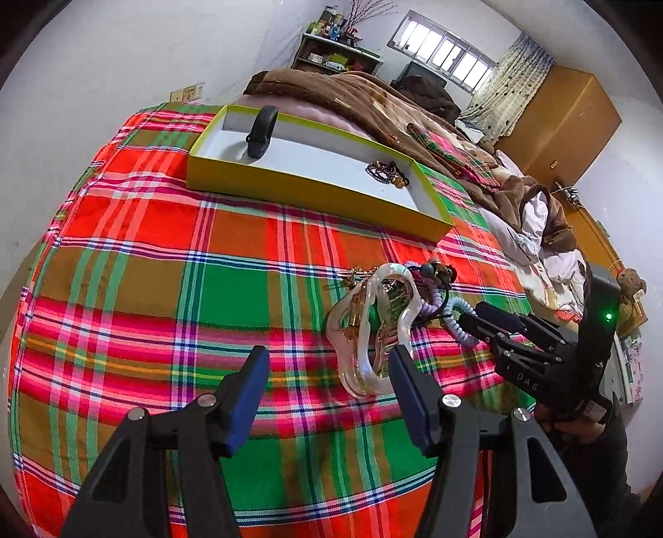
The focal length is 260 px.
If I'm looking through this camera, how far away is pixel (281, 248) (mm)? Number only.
189
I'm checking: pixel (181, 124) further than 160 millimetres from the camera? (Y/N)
Y
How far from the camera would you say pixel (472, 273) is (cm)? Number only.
27.8
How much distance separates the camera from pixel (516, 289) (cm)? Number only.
31.9
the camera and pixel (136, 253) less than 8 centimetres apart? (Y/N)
N
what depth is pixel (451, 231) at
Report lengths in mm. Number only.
319
